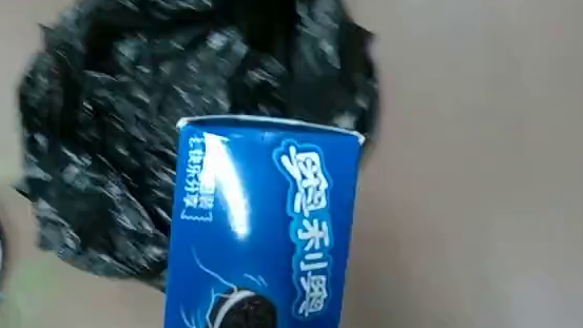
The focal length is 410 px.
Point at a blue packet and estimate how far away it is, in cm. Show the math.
Pixel: (261, 213)
Endpoints: (166, 284), (342, 298)
Apparent size = √((342 − 166)² + (298 − 284)²) = 177 px
Real size ≈ 4.3 cm
Depth = focal length × real size / apparent size = 410 × 4.3 / 177 = 10.0 cm
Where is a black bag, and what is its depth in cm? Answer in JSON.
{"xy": [175, 36], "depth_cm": 39.4}
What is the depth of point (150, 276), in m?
0.420
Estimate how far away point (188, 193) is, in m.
0.096
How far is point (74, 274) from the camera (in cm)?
52.7
